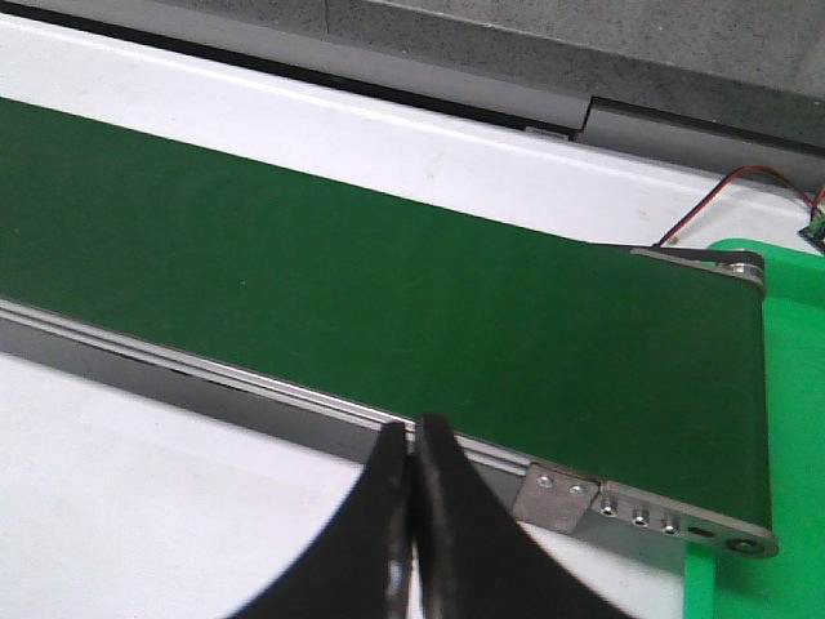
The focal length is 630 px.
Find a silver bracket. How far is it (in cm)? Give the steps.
Position in the image: (554, 499)
Endpoints: (521, 488), (587, 510)
Apparent span = sqrt((587 - 521)^2 + (510 - 488)^2) = 70 px
Real span: about 3.3 cm
Depth = focal length * real span / apparent span = 630 * 3.3 / 70 = 29.7 cm
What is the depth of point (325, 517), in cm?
35.0
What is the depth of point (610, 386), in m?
0.312
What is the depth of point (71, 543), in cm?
33.9
